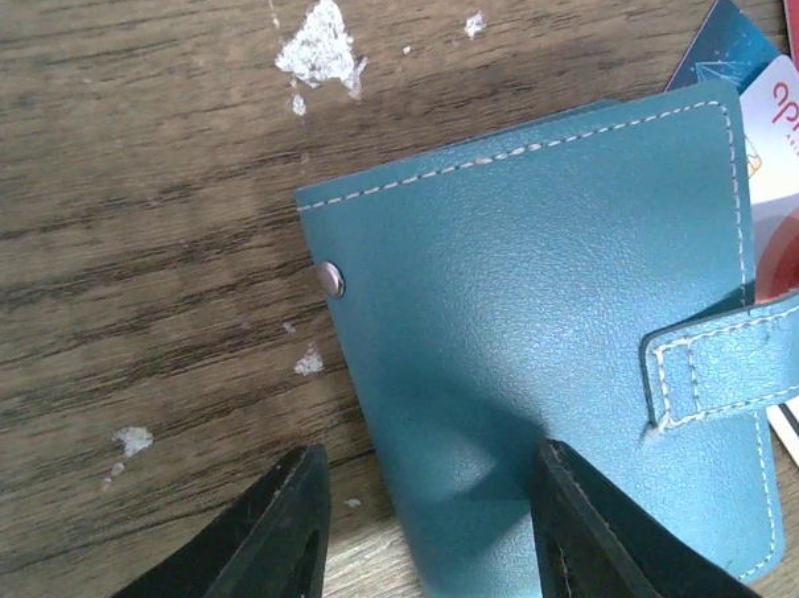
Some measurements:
> If the two vertical halves of the frame changed places, would the part of the card holder seen at (538, 280) be found to the right of the centre line? Format: JSON
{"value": "no"}
> Want the card holder seen at (538, 280) closer to the image centre? Push it from which side, left or right? Format: JSON
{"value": "right"}
